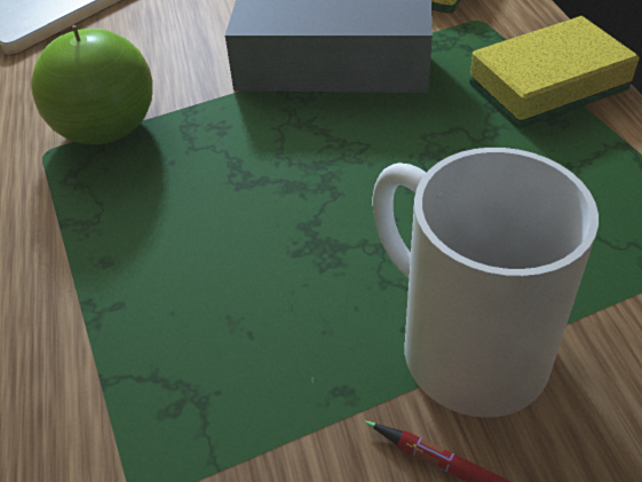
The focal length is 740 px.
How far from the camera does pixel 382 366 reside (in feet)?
1.20

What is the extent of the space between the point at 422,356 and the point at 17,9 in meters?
0.45

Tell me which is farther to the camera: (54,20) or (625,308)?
(54,20)

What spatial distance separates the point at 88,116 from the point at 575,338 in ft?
0.99

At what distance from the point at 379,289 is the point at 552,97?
0.18 m

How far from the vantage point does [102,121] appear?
44.8cm

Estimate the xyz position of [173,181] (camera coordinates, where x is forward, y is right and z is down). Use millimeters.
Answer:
(460, -92, -37)

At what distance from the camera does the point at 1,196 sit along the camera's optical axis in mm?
458

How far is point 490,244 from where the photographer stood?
35.7 centimetres

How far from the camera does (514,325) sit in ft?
0.96

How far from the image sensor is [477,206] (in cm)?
33.9

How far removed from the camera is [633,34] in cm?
216.7

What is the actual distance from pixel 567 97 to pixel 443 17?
0.14 meters

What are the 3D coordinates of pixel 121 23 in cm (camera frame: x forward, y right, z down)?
(58.8, -16.2, -17.6)

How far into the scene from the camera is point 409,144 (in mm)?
473
